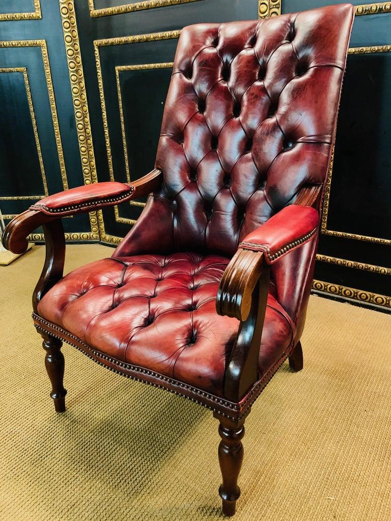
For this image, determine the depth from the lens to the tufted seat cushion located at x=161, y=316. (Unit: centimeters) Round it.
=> 127 cm
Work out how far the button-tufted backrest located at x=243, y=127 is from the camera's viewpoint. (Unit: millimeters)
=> 1519 mm
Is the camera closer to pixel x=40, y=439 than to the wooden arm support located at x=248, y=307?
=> no
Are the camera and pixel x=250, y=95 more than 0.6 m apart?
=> yes
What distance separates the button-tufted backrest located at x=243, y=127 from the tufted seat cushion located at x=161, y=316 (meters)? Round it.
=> 0.57 m
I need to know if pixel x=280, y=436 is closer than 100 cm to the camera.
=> no
